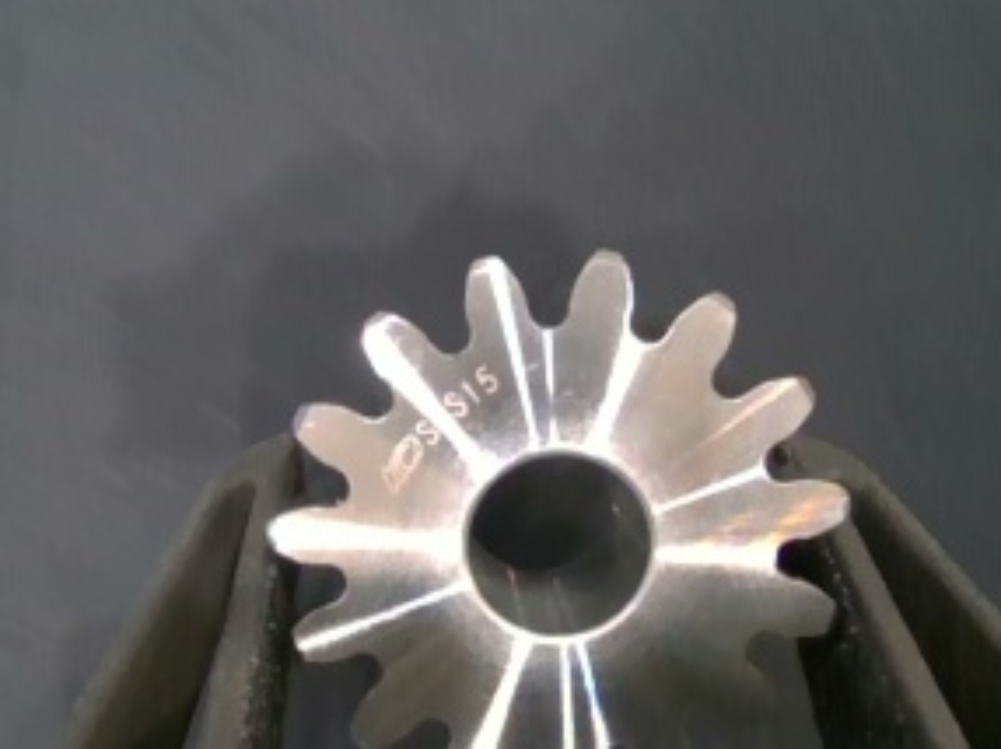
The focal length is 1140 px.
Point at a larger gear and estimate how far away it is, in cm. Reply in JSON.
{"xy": [589, 607], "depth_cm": 10.0}
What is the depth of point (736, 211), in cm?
14.8
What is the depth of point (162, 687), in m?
0.09
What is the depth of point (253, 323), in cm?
14.9
